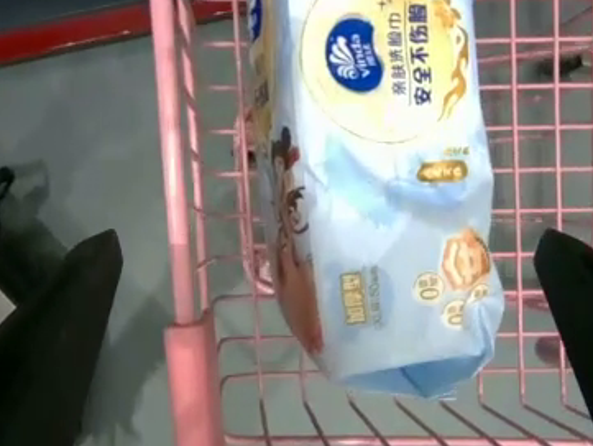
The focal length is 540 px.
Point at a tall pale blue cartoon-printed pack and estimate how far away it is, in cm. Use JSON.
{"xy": [368, 114], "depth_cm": 18.8}
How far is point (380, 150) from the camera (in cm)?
18.9
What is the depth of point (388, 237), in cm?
19.0
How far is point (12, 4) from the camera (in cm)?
77.2
